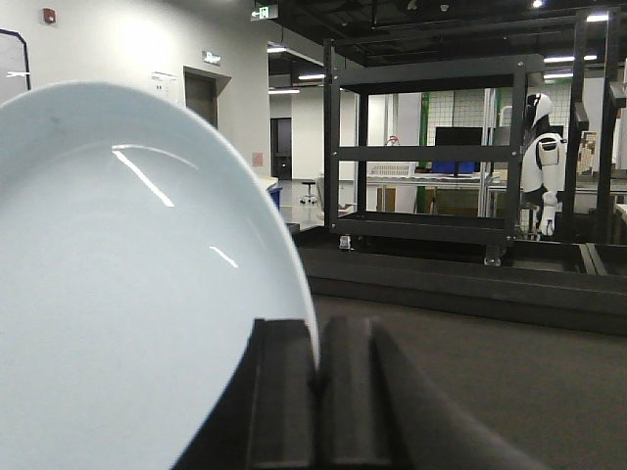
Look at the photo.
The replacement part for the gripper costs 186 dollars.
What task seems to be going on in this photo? The gripper seems to be holding or handling a smooth, pale, rounded object close to the camera.
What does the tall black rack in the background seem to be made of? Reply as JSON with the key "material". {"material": "metal"}
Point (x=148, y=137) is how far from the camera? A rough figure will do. 16 cm
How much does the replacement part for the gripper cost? The replacement part costs 186 dollars.
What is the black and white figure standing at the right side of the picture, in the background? It looks like a humanoid robot.
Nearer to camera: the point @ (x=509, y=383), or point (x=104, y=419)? point (x=104, y=419)
